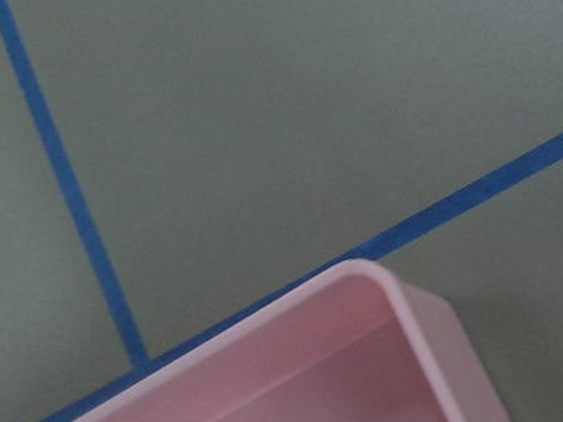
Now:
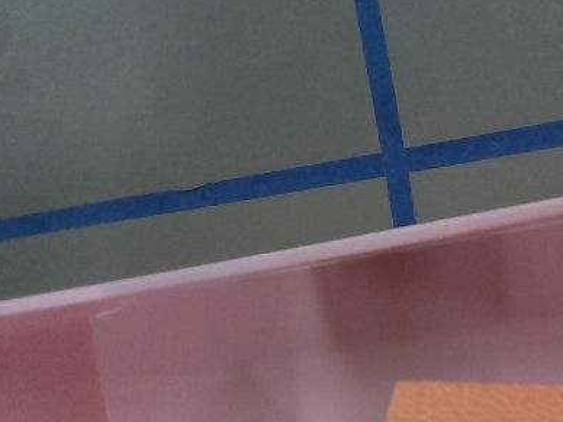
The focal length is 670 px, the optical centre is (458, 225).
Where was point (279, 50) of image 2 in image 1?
[38, 311]
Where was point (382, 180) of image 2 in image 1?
hidden
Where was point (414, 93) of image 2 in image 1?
[147, 312]
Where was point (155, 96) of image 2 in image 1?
out of view
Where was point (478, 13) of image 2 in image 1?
[179, 235]
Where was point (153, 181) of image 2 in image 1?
out of view
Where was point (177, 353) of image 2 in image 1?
out of view
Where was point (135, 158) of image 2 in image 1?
out of view
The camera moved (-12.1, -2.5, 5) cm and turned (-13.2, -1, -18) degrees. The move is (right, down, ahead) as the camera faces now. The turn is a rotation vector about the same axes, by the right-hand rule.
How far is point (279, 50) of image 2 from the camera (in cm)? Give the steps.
Match in image 1: (38, 311)
Lens distortion: small
With the camera's turn undone = (38, 311) rotated by (13.2, 1, 18) degrees = (64, 25)
Parallax in x = 64 - 279 = -215 px
Pixels from centre = 64 - 458 = -394 px
Depth = (focal length * move right - pixels from centre * move ahead) / parallax = (670 * (-12.1) - (-394) * 5) / (-215) = (-8107 - (-1970)) / (-215) = -6137 / (-215) = 28.5 cm
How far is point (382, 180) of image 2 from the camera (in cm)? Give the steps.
Match in image 1: hidden, so can't triangulate
Depth ~ 27.7 cm
